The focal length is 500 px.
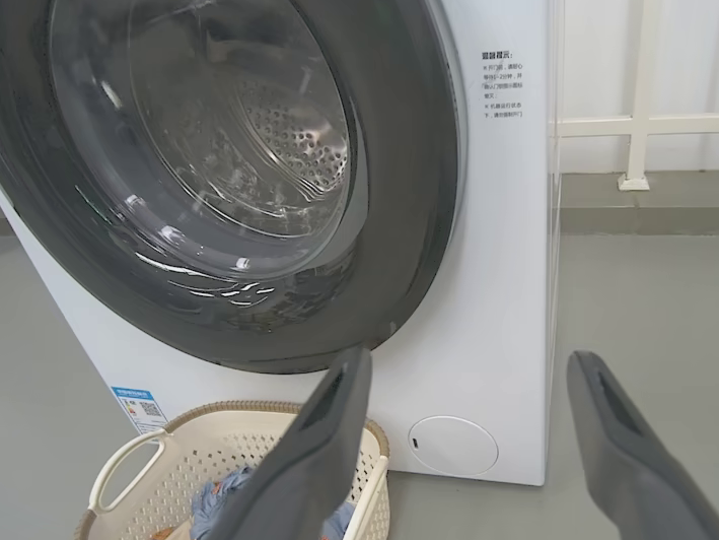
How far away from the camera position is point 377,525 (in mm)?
485

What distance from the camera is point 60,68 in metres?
0.480

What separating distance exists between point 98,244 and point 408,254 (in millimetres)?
324

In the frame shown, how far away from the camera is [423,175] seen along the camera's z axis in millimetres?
348

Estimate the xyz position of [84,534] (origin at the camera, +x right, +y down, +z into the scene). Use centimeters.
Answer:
(-25.3, 24.6, 50.1)

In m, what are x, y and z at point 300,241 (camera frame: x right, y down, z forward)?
(-0.055, -0.027, 0.503)

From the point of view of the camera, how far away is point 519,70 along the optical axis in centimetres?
33.1

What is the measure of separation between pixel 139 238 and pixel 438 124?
0.337 meters

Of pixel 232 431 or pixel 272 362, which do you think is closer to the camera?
pixel 272 362

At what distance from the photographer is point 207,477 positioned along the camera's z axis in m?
0.634

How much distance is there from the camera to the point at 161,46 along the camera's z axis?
18.66 inches

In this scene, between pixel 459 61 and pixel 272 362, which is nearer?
pixel 459 61

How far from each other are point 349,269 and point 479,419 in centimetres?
21.9

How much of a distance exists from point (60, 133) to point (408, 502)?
0.524m

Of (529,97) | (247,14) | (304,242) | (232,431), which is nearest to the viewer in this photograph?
(529,97)

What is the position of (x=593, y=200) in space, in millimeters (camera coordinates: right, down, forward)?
(527, -159, 1064)

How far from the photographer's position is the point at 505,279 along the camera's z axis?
41.5 centimetres

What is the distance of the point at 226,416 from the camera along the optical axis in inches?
24.49

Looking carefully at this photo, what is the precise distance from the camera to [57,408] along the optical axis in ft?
3.013

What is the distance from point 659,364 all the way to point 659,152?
67.1 centimetres

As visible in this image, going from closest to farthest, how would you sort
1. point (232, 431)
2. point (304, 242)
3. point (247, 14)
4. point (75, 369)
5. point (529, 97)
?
point (529, 97), point (247, 14), point (304, 242), point (232, 431), point (75, 369)

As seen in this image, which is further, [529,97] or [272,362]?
[272,362]

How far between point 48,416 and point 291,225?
25.78 inches
